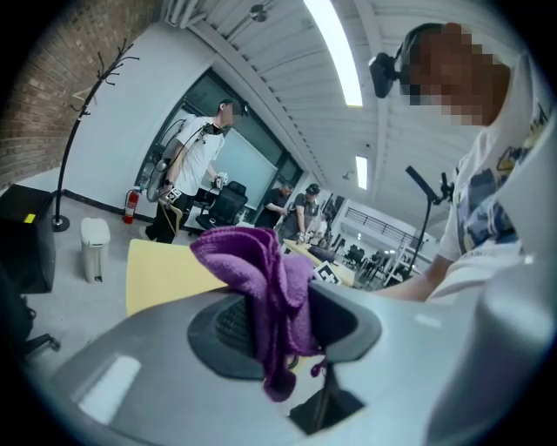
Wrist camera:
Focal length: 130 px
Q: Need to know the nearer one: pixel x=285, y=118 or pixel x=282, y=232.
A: pixel x=282, y=232
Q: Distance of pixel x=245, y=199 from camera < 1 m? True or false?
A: False.
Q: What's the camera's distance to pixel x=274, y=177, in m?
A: That's 3.09 m.
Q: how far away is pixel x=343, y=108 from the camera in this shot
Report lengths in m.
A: The camera is 1.38 m from pixel x=343, y=108.
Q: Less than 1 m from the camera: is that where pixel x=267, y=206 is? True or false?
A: False.
